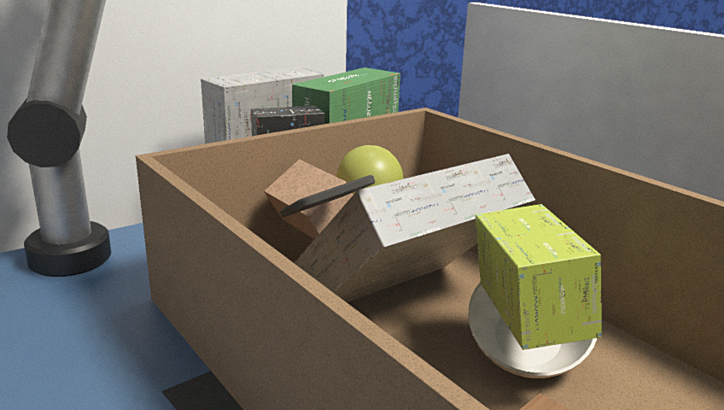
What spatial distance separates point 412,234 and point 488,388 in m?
0.16

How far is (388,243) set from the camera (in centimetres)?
56.4

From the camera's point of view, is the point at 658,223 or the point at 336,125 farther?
the point at 336,125

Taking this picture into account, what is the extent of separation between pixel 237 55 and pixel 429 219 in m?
0.52

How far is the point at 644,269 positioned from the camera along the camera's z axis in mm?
657

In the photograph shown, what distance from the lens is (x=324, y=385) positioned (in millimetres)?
431

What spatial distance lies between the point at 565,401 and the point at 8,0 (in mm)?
780

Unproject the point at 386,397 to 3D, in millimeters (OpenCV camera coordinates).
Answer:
(14, 110, 371)

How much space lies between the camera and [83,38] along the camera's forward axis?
700mm

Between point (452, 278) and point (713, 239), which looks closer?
point (713, 239)

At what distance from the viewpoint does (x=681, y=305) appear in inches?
24.87

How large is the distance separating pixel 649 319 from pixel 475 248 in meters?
0.24

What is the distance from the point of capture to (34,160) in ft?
2.35

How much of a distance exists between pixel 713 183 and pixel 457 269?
0.36m

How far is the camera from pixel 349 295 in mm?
701

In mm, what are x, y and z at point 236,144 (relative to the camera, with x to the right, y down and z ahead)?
(-139, -67, 718)

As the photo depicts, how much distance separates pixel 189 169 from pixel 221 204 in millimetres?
60

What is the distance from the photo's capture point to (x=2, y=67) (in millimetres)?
814

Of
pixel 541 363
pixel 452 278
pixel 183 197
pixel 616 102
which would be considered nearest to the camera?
pixel 183 197

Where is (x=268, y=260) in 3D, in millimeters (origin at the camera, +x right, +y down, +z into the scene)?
(-66, 40, 460)

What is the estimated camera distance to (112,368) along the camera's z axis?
0.61 meters

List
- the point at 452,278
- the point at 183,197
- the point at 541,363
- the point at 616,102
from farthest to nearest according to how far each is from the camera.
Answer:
the point at 616,102 → the point at 452,278 → the point at 541,363 → the point at 183,197

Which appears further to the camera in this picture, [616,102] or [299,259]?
[616,102]
